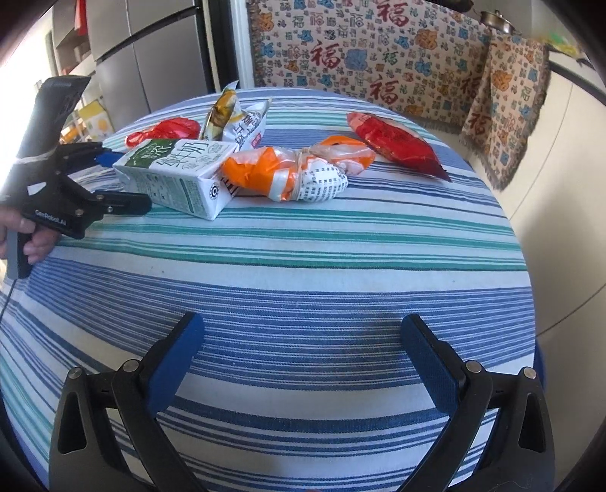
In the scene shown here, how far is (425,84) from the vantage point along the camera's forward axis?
649 mm

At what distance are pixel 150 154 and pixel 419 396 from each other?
0.796 ft

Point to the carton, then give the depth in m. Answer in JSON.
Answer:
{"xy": [178, 178], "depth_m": 0.132}

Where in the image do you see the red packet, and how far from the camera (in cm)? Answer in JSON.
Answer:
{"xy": [398, 144], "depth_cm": 18.4}

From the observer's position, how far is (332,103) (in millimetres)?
304

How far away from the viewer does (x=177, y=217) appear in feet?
0.514

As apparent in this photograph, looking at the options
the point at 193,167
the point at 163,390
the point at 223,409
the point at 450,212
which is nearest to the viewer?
the point at 163,390

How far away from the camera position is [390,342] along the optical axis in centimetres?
10.2

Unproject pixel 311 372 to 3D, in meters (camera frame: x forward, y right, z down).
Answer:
(0.095, 0.005, 0.056)

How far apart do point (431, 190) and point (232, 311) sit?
18.2cm

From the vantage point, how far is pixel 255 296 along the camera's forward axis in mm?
120

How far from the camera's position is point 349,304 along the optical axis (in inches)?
4.56

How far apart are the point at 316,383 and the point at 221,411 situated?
0.153 ft

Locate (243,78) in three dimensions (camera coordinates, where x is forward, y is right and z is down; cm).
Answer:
(74.3, -23.6, -70.5)

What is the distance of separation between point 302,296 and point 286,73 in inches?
38.45

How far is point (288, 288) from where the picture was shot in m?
0.122

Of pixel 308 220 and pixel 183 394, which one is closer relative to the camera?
pixel 183 394

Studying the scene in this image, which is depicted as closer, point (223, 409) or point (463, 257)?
point (223, 409)

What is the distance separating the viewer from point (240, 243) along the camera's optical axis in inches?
5.54
